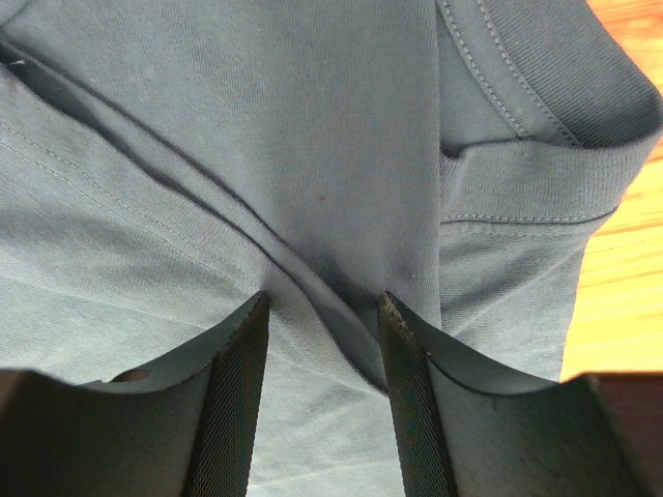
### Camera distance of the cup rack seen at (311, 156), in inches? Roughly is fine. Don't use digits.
no cup rack visible

